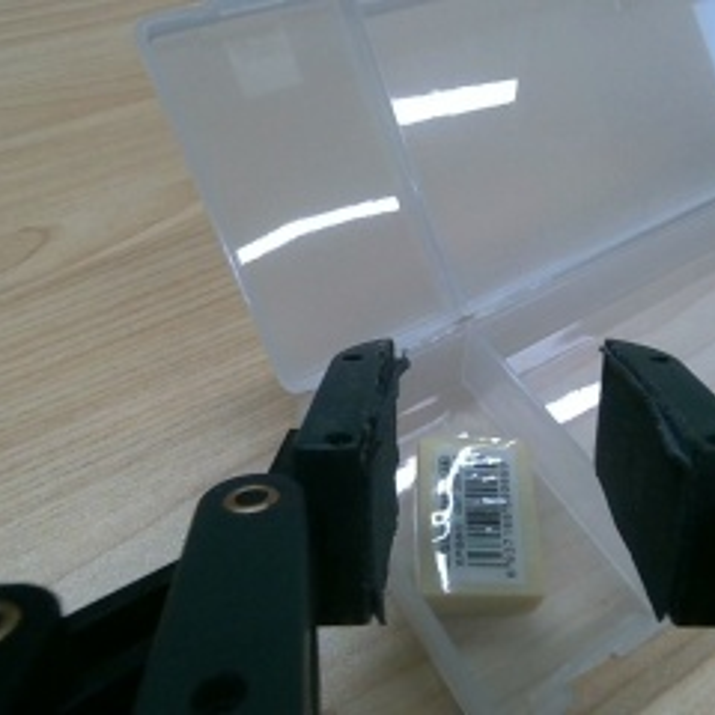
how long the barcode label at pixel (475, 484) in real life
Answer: 26 mm
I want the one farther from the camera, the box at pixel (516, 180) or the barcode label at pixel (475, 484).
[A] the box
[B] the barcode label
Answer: A
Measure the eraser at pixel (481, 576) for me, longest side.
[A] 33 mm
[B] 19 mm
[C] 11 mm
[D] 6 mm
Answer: A
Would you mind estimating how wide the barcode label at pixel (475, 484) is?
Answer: 16 mm
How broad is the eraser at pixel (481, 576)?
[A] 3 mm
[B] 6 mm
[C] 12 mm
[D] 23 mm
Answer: D
